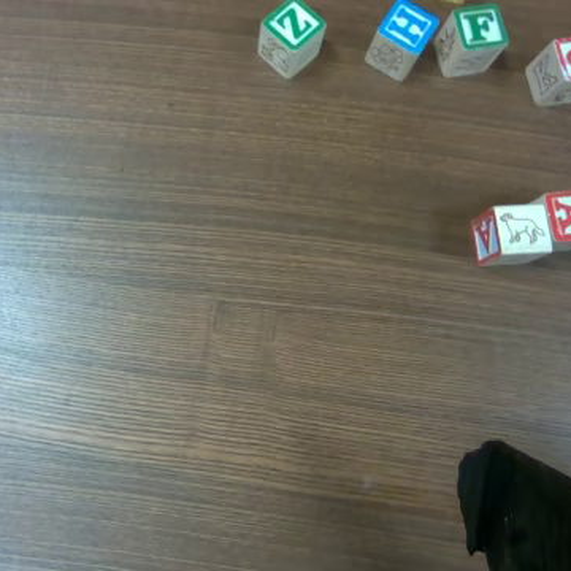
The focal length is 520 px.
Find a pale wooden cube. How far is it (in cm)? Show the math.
Position in the image: (513, 240)
Endpoints: (508, 205), (515, 263)
Size in pixels = √((515 - 508)² + (263 - 205)²) = 58 px
True size ≈ 3.4 cm
Depth = focal length · true size / size in pixels = 520 · 3.4 / 58 = 30.5 cm
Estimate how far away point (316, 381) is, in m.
0.303
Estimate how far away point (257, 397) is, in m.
0.301
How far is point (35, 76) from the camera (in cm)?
34.3
